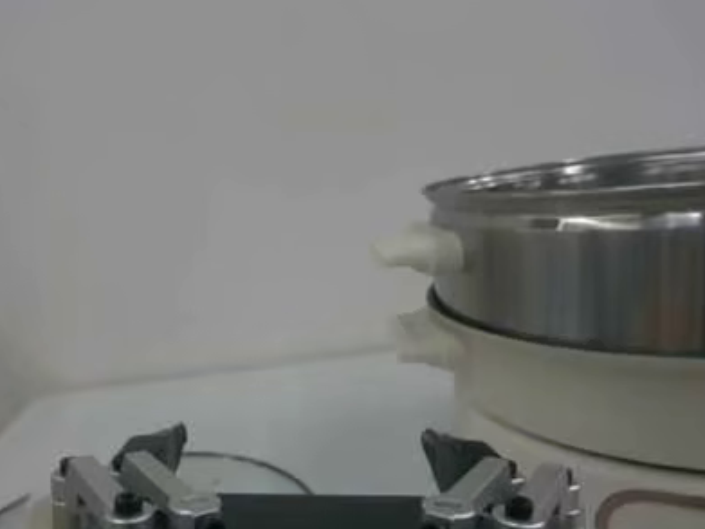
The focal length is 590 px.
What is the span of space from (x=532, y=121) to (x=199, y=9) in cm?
39.3

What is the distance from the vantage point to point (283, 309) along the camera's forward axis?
2.313ft

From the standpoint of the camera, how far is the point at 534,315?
0.31m

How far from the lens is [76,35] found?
62.8 centimetres

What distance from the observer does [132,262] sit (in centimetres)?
67.5

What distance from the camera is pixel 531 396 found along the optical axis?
32.0 centimetres

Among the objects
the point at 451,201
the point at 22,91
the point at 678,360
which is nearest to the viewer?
the point at 678,360

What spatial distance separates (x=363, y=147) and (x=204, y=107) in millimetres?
184

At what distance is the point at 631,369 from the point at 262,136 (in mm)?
491

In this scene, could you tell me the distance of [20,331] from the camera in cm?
67.3

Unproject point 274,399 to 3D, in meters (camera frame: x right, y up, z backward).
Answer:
(-0.082, -0.141, -0.607)

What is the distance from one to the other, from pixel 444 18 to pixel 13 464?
63.9cm

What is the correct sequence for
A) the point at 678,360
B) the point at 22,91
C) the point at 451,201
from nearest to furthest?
the point at 678,360 < the point at 451,201 < the point at 22,91

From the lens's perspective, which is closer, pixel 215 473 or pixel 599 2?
pixel 215 473

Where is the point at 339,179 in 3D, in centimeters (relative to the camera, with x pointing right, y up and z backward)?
(-1.7, 9.6, -69.0)

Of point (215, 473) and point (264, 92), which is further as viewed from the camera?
point (264, 92)

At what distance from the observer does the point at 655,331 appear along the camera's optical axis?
0.27m

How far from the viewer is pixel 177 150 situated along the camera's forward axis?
0.66m

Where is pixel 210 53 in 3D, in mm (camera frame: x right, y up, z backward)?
(-158, 231, -649)

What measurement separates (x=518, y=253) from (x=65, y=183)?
1.786 feet

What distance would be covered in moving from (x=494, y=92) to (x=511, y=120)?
0.118 feet

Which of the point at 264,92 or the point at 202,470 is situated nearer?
the point at 202,470

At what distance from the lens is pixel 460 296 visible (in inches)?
13.90
